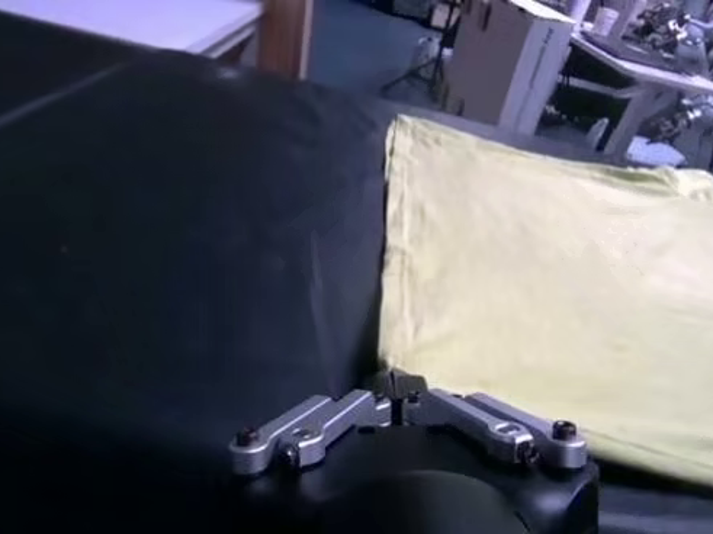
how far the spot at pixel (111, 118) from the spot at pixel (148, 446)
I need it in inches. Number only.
14.4
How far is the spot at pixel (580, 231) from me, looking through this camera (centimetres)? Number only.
47.3
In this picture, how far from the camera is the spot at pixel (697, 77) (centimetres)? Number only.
147.1
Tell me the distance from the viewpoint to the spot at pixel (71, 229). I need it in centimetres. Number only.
32.9
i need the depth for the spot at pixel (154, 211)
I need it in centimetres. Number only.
36.4
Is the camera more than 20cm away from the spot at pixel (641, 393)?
yes
